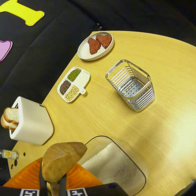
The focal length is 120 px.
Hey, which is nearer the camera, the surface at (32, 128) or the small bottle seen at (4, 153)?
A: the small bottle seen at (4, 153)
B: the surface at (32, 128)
B: the surface at (32, 128)
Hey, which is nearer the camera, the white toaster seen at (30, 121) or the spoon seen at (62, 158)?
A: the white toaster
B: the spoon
B: the spoon
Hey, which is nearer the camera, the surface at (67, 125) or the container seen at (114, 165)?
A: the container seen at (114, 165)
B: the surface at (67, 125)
A: the container seen at (114, 165)
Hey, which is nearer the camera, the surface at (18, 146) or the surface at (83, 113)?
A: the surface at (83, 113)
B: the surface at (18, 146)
A: the surface at (83, 113)
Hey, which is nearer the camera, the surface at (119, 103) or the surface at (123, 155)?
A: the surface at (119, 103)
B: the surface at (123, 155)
B: the surface at (123, 155)
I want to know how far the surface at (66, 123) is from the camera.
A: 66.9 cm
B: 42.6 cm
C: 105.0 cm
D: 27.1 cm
B: 42.6 cm
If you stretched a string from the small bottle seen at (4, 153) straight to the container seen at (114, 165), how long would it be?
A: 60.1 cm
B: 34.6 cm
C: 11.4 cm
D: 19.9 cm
A: 60.1 cm
